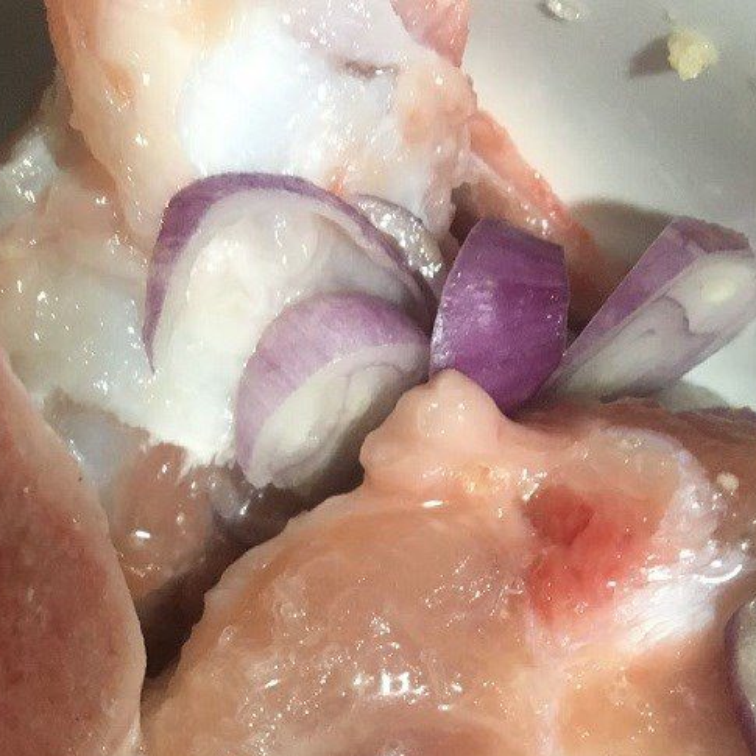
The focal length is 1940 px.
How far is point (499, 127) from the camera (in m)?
0.207
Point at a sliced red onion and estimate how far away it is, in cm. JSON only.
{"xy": [259, 198], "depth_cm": 18.4}
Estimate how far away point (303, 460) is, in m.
0.195
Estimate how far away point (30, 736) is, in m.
0.169
